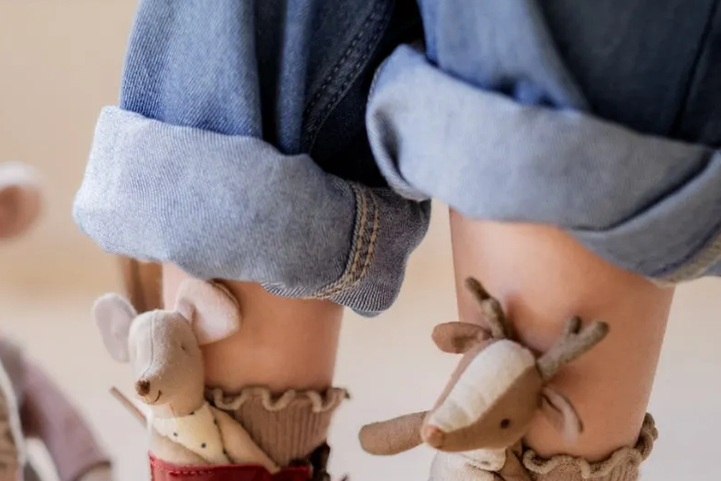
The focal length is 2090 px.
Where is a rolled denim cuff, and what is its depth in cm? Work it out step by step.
Location: (245, 212)
Endpoints: (88, 169), (407, 257)
Span in pixels = √((407 − 88)² + (257 − 169)²) = 331 px
Physical span ≈ 11.6 cm
Distance = focal length × physical span / span in pixels = 2090 × 11.6 / 331 = 73.2 cm
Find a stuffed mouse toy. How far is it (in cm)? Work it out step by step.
Location: (179, 370)
Endpoints: (120, 294), (217, 461)
Span in pixels = √((217 − 120)² + (461 − 294)²) = 193 px
Physical span ≈ 7.1 cm
Distance = focal length × physical span / span in pixels = 2090 × 7.1 / 193 = 76.9 cm
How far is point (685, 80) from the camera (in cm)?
68.1
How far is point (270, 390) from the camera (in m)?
0.794
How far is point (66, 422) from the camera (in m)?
0.995
